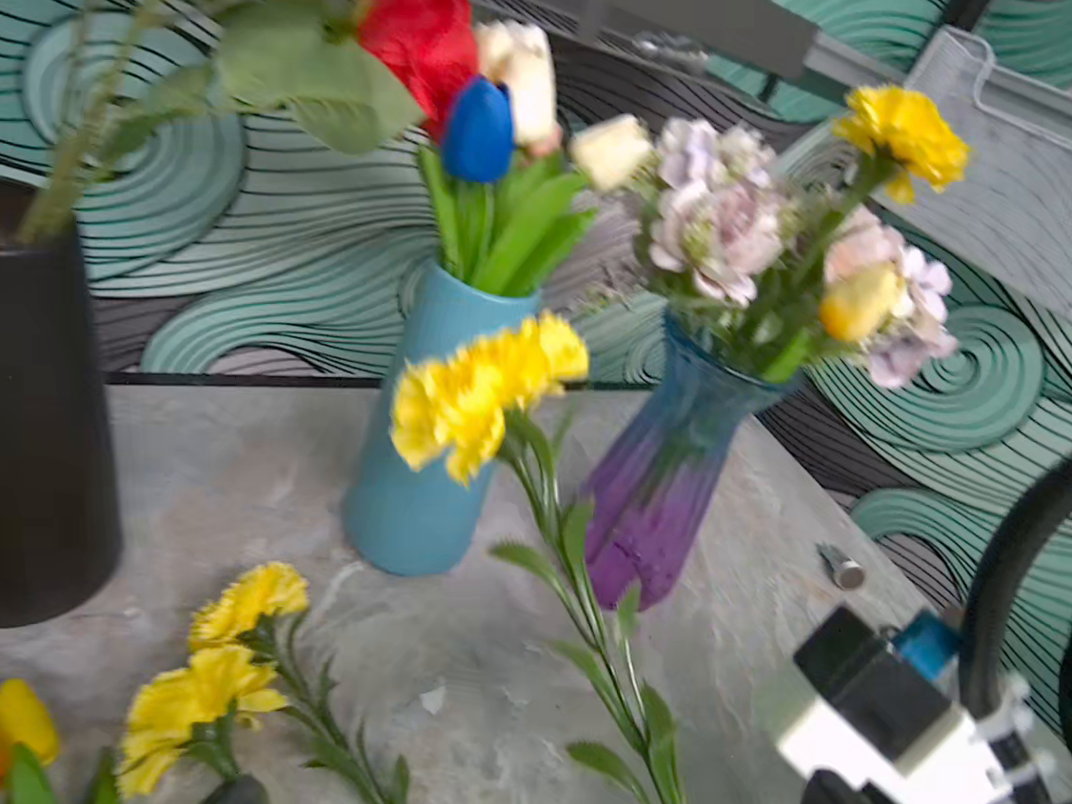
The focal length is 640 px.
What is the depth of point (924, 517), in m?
0.74
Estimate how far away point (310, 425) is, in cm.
56.3
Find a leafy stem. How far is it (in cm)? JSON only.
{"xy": [341, 753], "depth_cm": 36.1}
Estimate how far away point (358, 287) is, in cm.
62.0
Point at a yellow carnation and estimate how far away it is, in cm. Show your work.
Pixel: (893, 126)
Endpoints: (859, 88), (944, 186)
Span in the image = √((944 − 859)² + (186 − 88)²) = 130 px
True span ≈ 6.8 cm
Depth = focal length × true span / span in the image = 640 × 6.8 / 130 = 33.5 cm
